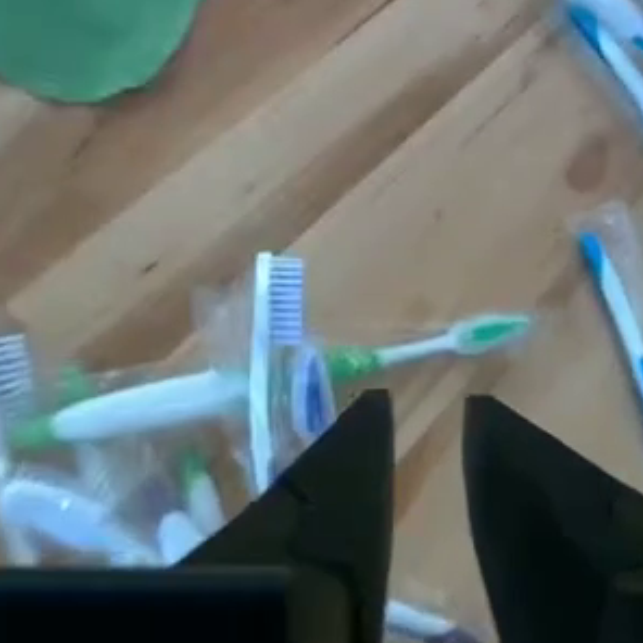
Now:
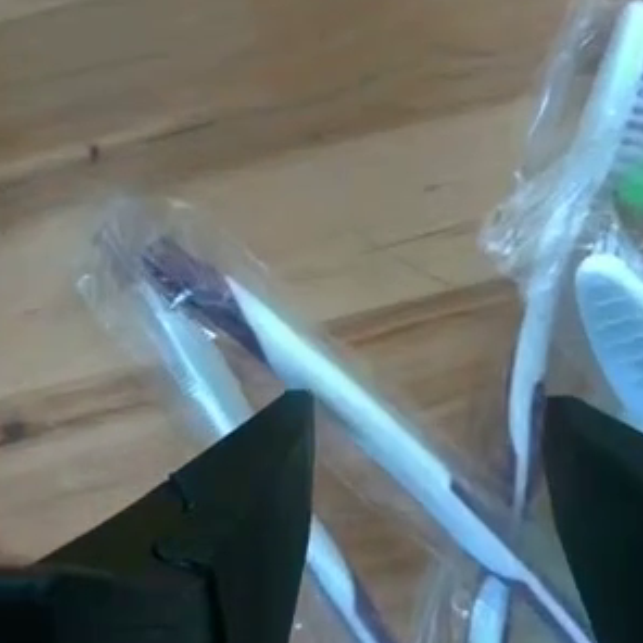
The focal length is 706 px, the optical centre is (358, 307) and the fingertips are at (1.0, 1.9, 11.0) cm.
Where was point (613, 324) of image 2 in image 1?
[39, 508]
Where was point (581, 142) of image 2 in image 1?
out of view
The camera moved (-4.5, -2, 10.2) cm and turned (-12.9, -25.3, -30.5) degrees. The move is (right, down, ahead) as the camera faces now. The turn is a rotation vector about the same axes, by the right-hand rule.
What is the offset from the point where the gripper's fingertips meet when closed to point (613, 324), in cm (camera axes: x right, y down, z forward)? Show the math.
Same point in image 1: (39, 508)
Lens distortion: small
Without the rotation = (39, 508) rotated by (12.9, 25.3, 30.5) degrees = (350, 247)
Shift in x = 350 - 613 = -263 px
Pixels from centre = 350 - 358 = -8 px
Depth = (focal length * move right - pixels from centre * move ahead) / shift = (706 * (-4.5) - (-8) * 10.2) / (-263) = (-3177 - (-81.6)) / (-263) = -3095.4 / (-263) = 11.8 cm
Right of the camera = (x - centre x) * depth / focal length = (613 - 358) * 11.8 / 706 = 4.3 cm
Down from the camera = (y - centre y) * depth / focal length = (324 - 307) * 11.8 / 706 = 0.3 cm
From the fingertips = (right, down, depth) - fingertips = (4.3, 0.3, 11.8) - (1.0, 1.9, 11.0) = (3.3, -1.6, 0.8) cm
Would closing now pinch that exact spot? maybe
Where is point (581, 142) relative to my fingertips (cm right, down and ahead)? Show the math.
Same point in image 1: out of view, so can't triangulate
Estimated depth: about 12.4 cm
Right of the camera = (x - centre x) * depth / focal length = (581 - 358) * 12.4 / 706 = 3.9 cm
Down from the camera = (y - centre y) * depth / focal length = (142 - 307) * 12.4 / 706 = -2.9 cm
From the fingertips = (right, down, depth) - fingertips = (3.9, -2.9, 12.4) - (1.0, 1.9, 11.0) = (2.9, -4.8, 1.4) cm
Would closing now pinch that exact spot? no
